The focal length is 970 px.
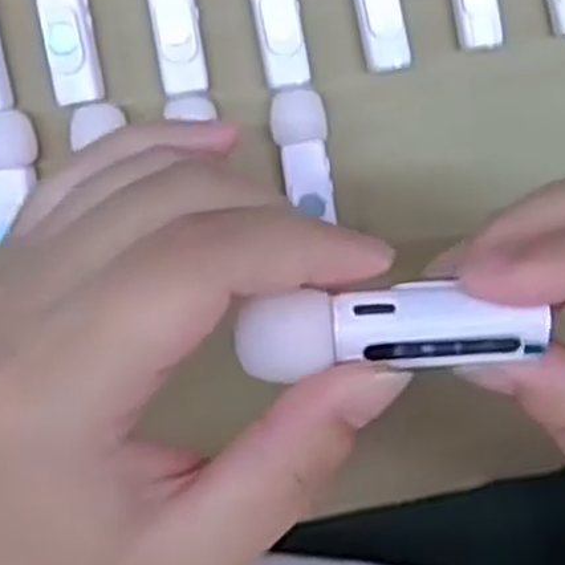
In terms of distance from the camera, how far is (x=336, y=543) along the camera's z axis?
14.64 inches

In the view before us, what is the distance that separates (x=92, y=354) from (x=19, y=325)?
20 millimetres

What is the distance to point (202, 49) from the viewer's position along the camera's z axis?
340 mm

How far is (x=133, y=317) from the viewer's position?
0.180 metres

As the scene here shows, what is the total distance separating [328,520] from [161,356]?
20.7 centimetres

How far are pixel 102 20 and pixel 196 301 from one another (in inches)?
7.60

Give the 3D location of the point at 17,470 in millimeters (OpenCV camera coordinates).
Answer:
(-44, 31, 179)

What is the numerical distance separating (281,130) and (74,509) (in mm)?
186

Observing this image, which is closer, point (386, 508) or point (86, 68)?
point (86, 68)

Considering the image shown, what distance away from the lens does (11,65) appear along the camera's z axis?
347 mm

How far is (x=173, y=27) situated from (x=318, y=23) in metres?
0.053

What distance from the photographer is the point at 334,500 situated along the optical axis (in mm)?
374

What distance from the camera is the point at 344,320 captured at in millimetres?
202

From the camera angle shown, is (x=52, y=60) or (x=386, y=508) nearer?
(x=52, y=60)

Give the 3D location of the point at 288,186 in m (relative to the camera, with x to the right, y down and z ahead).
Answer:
(0.002, -0.034, 0.345)

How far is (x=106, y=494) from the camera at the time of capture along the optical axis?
0.620 ft

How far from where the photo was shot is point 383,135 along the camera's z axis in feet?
1.130

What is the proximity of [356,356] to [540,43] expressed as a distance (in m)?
0.189

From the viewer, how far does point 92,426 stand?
179 mm

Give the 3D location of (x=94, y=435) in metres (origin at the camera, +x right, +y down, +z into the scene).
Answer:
(-0.032, 0.026, 0.181)
